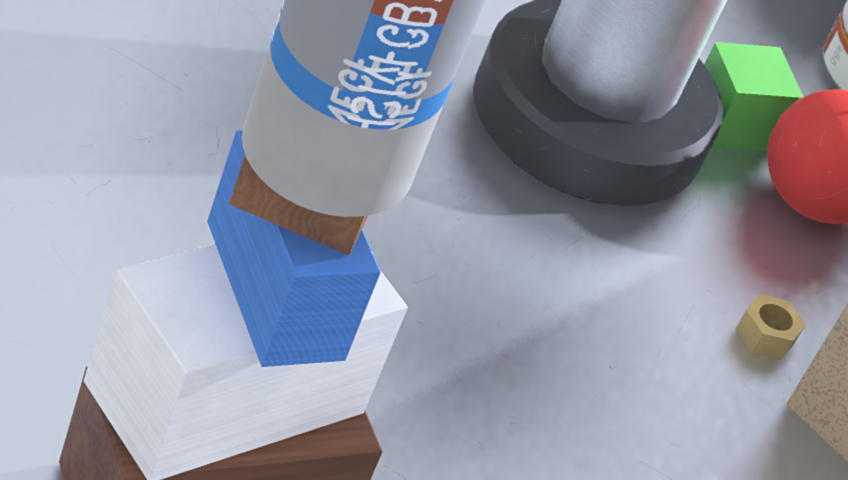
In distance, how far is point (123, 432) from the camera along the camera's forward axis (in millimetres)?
835

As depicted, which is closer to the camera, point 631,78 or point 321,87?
point 321,87

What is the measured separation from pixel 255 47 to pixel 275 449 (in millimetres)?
306

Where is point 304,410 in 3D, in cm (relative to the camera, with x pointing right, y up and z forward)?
(-4.4, -6.3, 85.3)

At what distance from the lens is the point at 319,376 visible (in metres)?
0.84

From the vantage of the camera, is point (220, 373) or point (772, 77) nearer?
point (220, 373)

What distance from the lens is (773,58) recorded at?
1162 millimetres

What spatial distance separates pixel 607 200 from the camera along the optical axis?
109.6 cm

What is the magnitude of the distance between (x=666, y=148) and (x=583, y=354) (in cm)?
12.1

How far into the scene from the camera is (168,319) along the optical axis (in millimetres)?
801

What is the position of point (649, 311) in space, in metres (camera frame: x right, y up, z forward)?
(0.104, -0.033, 1.059)

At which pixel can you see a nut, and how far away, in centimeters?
(774, 318), 107.2 centimeters

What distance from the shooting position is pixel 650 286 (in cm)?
107.1

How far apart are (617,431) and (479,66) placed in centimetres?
22.1

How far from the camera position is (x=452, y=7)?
70.2 cm

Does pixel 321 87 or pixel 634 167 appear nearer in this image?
pixel 321 87

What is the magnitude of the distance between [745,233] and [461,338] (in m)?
0.18

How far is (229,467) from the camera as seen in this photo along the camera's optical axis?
84.5 centimetres
